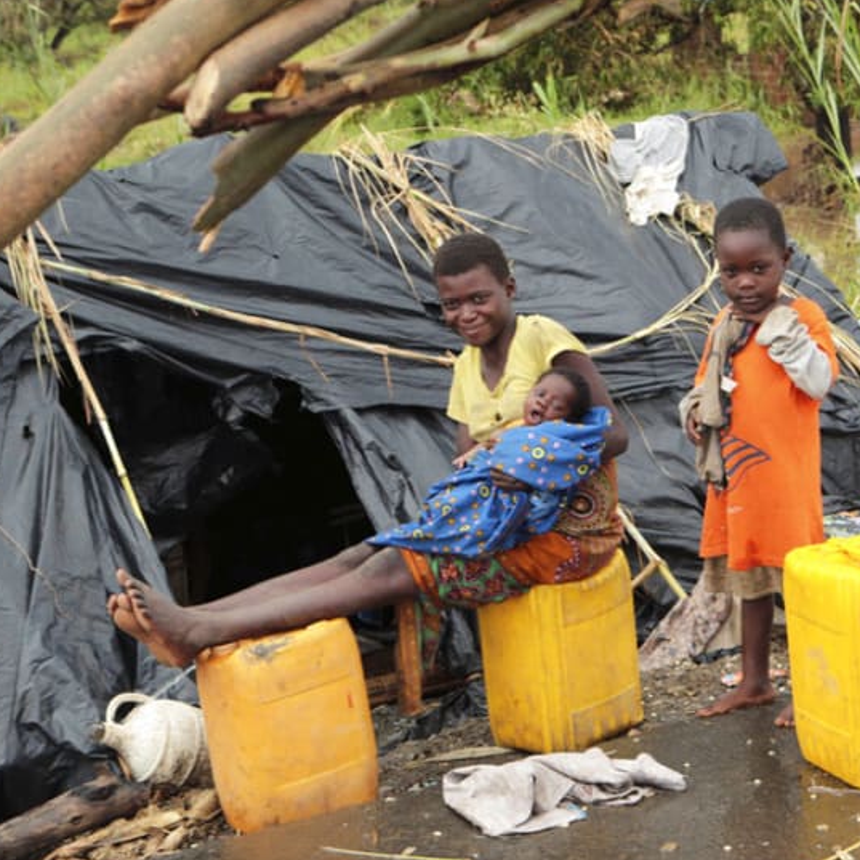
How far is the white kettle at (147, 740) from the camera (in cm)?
471.1
